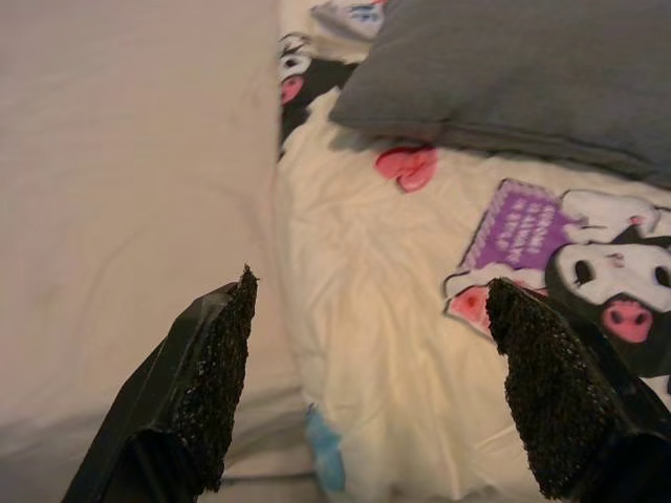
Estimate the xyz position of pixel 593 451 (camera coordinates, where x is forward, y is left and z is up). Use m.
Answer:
(0.070, -0.042, -0.033)

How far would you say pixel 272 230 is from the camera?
1.533ft

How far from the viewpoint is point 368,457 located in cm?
33.2

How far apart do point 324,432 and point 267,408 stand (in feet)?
0.21

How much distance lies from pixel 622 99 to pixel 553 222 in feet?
0.42

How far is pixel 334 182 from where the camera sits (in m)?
0.45

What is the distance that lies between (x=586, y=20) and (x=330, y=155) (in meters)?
0.28

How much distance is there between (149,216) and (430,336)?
1.123 feet

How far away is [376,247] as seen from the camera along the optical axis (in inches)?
15.95

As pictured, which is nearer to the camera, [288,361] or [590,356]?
[590,356]

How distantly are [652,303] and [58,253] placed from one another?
57.8cm

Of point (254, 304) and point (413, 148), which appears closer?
point (254, 304)

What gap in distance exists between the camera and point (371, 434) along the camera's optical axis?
33.3 cm

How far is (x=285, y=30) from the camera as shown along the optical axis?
2.116 feet

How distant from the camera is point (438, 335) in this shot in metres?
0.35

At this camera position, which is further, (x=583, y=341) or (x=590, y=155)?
(x=590, y=155)

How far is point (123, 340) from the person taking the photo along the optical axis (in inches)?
16.15

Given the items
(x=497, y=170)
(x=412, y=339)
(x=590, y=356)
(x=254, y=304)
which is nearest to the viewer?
(x=590, y=356)

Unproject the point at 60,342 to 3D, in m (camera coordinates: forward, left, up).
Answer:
(0.411, 0.268, -0.091)

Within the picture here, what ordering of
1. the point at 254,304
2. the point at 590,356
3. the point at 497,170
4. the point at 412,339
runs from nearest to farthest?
the point at 590,356
the point at 254,304
the point at 412,339
the point at 497,170

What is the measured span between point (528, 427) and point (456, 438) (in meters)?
0.27

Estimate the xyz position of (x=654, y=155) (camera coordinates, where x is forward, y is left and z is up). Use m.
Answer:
(0.388, -0.292, 0.085)

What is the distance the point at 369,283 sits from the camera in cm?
38.3
